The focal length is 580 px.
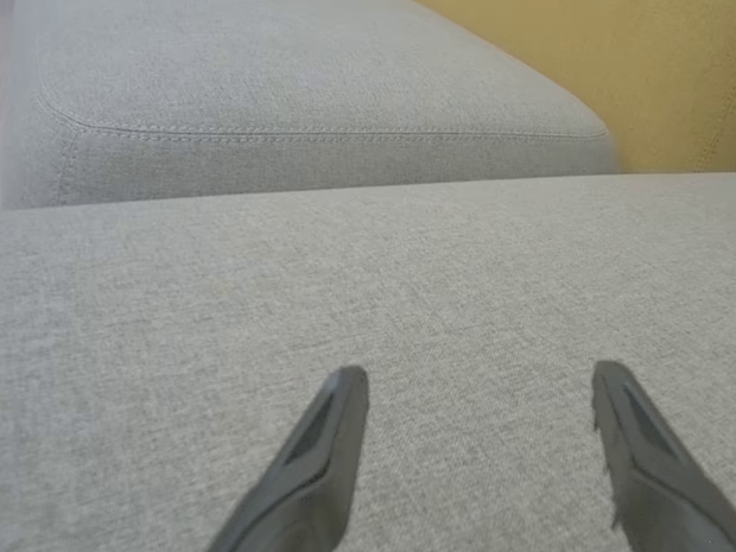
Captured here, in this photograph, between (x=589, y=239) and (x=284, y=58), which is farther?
(x=284, y=58)

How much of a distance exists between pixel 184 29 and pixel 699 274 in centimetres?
47.9

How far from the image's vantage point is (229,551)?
2.77 inches

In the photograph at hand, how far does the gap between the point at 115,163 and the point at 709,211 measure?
1.283 feet

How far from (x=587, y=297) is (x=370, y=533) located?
132mm

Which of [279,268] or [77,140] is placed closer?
[279,268]

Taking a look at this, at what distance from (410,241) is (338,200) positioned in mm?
60

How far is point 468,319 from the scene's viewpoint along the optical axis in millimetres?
193

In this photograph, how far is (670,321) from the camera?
202 millimetres

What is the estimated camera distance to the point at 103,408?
5.89 inches

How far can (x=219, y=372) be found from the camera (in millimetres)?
163

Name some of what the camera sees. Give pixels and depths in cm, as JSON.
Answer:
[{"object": "yellow back cushion", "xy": [642, 10], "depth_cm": 63.1}]

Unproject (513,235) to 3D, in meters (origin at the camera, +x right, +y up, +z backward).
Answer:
(0.066, 0.019, -0.259)

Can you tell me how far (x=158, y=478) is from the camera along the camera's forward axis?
13.2 cm

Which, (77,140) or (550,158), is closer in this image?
(77,140)

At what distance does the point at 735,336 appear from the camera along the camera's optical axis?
0.648 ft

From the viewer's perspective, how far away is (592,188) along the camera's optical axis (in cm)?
34.2

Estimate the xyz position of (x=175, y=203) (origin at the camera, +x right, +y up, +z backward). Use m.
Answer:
(-0.081, 0.030, -0.270)
